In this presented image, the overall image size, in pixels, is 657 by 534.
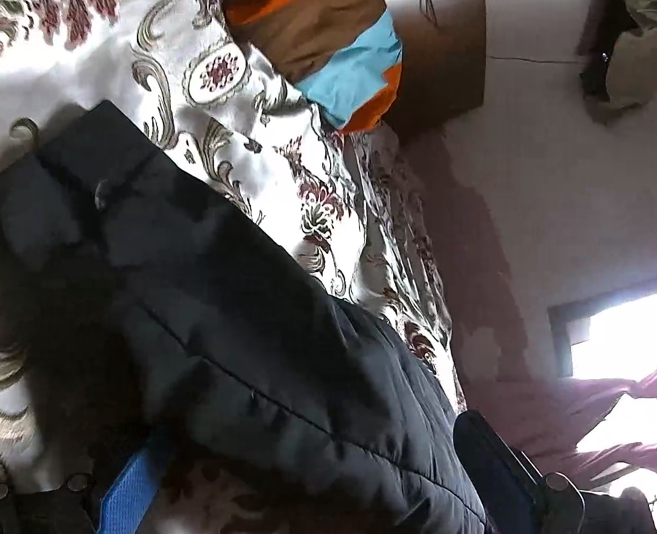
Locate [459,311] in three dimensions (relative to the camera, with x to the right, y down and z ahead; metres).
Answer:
(0.508, 0.161, 1.204)

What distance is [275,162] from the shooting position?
294 millimetres

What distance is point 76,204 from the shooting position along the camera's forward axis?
0.097 metres

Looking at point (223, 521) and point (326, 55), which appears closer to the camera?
point (223, 521)

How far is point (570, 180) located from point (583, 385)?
0.823 meters

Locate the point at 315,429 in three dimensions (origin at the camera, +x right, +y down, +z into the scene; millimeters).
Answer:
(-4, 57, 107)

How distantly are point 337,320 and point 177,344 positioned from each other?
7.7cm

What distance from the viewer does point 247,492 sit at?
105mm

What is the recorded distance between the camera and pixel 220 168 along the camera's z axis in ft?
0.766

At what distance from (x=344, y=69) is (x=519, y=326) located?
109.0cm

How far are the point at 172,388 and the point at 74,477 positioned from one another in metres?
0.041

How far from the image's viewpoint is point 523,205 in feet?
3.704

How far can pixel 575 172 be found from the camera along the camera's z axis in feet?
3.410

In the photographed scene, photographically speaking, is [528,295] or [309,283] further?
[528,295]

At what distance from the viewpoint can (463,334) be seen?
3.902 feet

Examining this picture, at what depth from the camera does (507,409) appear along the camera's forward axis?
105.8 cm

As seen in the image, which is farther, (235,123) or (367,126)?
(367,126)
